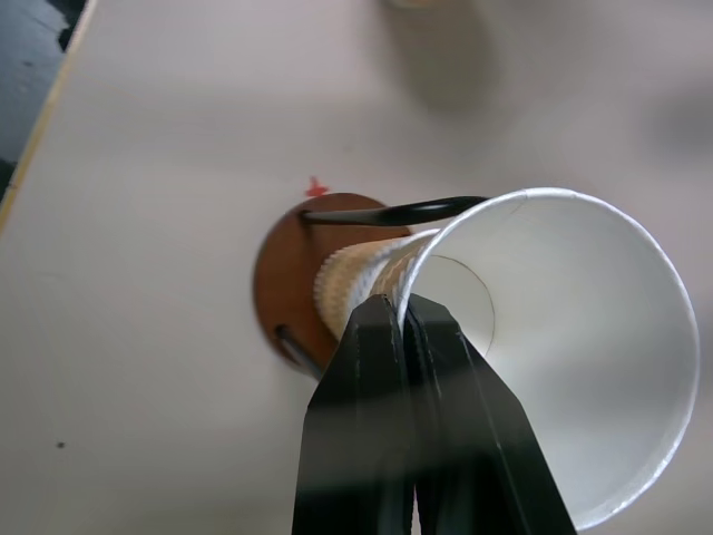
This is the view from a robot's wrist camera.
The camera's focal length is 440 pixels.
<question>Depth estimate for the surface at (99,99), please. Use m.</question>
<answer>0.206</answer>
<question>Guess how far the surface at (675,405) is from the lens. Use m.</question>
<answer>0.087</answer>
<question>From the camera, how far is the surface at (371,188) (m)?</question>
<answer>0.258</answer>
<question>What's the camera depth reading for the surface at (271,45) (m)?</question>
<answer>0.232</answer>
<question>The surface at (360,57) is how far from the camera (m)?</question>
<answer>0.250</answer>
